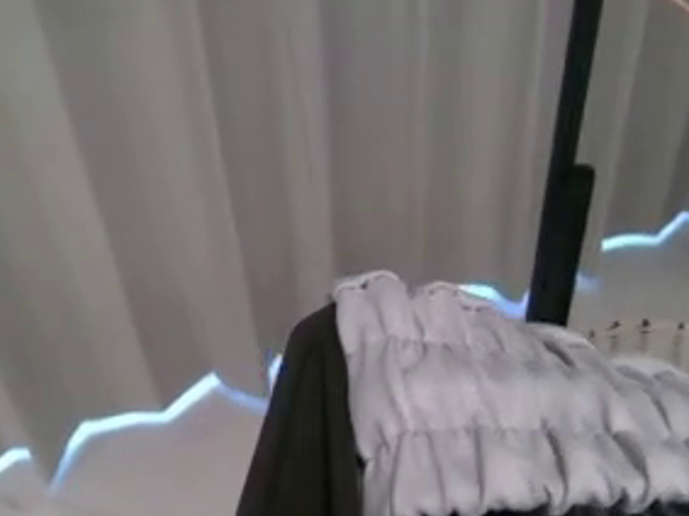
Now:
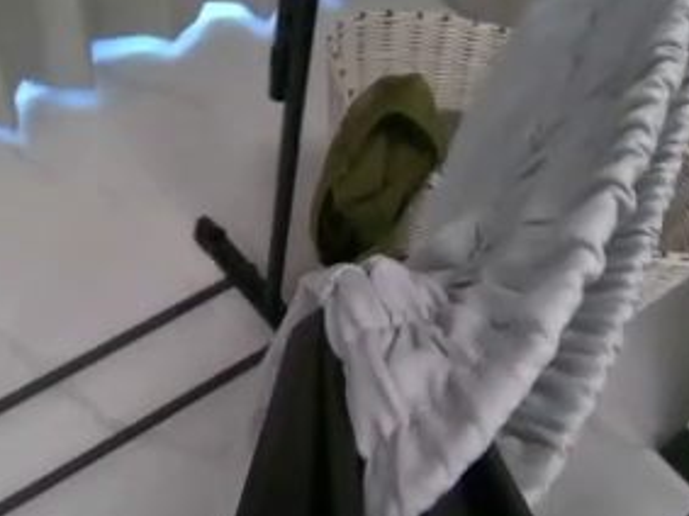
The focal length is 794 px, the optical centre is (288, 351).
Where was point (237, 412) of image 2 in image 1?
out of view
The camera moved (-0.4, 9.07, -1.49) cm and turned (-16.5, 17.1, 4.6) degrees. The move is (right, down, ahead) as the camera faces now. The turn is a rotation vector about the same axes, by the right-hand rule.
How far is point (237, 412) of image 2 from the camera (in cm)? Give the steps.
Match in image 1: out of view, so can't triangulate
Depth ≈ 119.2 cm
